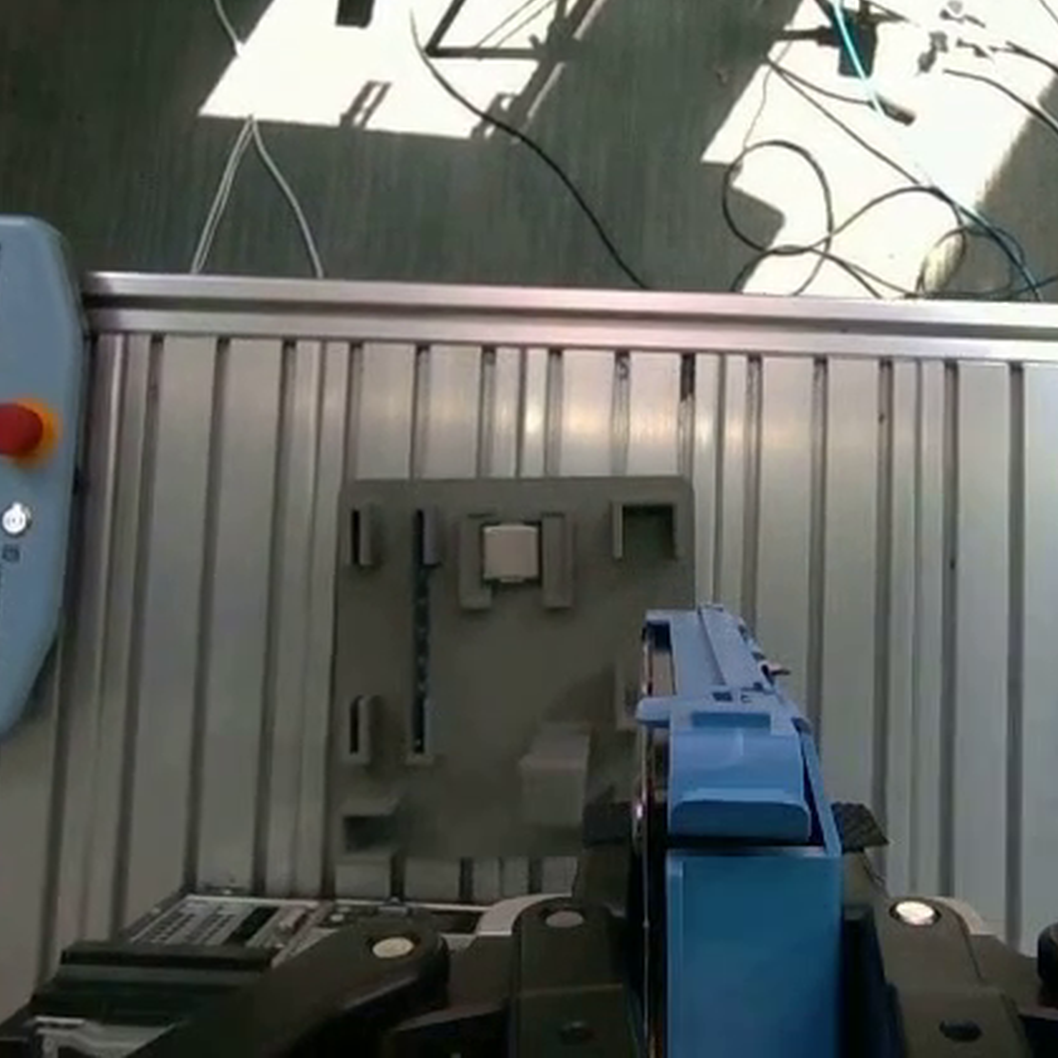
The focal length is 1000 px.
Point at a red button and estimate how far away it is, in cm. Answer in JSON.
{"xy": [13, 429], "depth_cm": 53.8}
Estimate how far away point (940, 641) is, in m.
0.595
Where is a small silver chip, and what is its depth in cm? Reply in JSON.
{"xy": [512, 550], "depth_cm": 57.4}
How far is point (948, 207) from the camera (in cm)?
148.3
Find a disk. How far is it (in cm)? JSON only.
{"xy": [741, 794], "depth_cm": 12.4}
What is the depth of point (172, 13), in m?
1.477
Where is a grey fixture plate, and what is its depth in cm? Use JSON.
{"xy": [444, 721], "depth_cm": 57.3}
